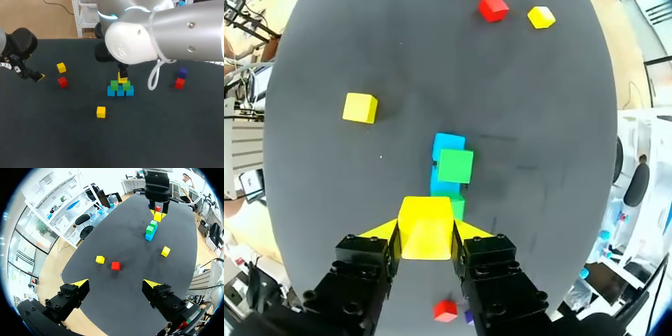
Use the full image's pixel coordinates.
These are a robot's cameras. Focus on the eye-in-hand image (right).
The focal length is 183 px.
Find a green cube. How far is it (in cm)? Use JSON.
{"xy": [455, 166], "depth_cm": 16.5}
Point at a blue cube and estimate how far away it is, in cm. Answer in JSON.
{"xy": [449, 142], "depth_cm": 19.1}
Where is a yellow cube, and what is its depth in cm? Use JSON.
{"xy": [427, 227], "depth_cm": 9.3}
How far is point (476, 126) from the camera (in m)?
0.22
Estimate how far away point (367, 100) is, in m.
0.18
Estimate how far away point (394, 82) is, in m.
0.21
